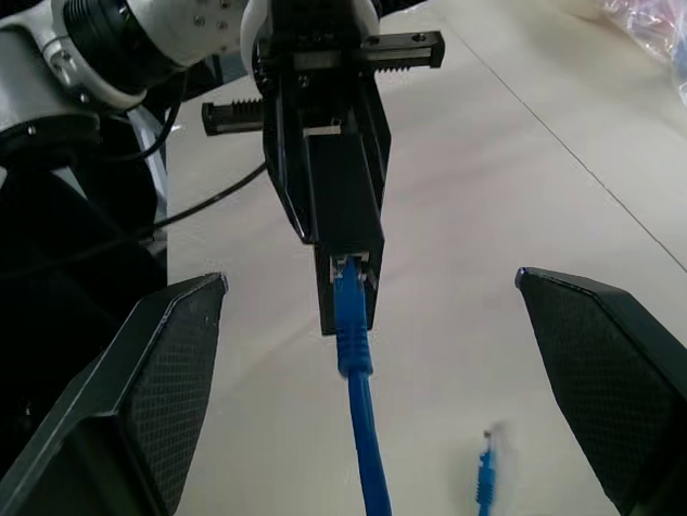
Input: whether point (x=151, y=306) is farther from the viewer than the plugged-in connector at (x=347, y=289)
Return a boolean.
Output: false
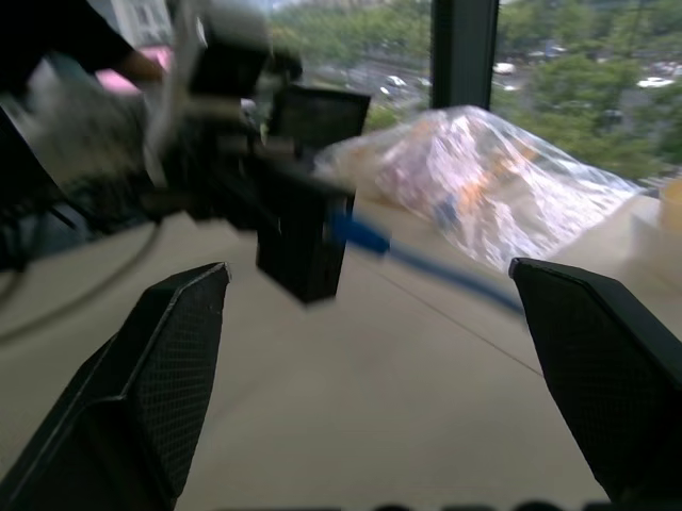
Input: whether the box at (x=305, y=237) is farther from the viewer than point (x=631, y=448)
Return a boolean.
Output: true
